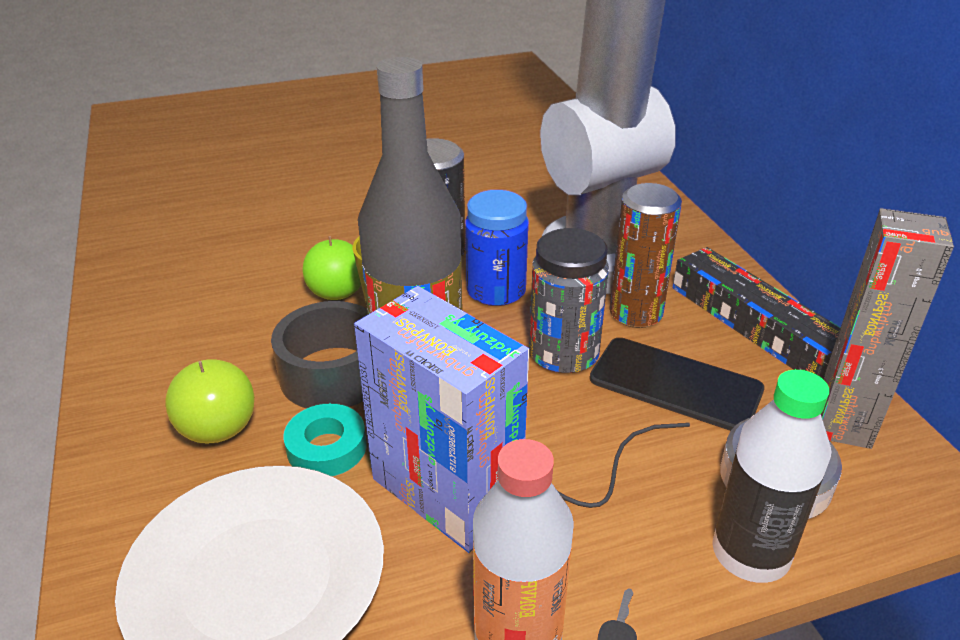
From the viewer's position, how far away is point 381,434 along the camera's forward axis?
0.613 m

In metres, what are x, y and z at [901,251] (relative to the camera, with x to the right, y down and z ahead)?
(0.291, -0.047, 0.576)

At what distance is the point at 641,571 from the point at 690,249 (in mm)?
436

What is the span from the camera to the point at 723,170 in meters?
1.282

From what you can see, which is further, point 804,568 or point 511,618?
point 804,568

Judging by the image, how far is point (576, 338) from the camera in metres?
0.728

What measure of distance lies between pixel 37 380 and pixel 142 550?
1.350 meters

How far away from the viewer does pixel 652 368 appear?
0.752 m

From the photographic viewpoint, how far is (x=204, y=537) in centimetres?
60.8

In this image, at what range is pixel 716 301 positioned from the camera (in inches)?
32.09

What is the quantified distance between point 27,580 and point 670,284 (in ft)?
3.780

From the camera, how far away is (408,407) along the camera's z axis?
1.855 feet

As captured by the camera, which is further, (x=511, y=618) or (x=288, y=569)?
(x=288, y=569)

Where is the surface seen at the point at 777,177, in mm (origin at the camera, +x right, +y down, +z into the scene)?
(413, -198, 1158)

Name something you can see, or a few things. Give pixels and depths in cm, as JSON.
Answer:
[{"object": "bottle", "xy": [521, 549], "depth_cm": 45.5}, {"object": "jar", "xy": [496, 247], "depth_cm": 79.2}]

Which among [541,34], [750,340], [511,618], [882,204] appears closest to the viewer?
[511,618]

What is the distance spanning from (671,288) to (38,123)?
259.3 centimetres

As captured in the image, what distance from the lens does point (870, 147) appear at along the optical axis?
978 mm
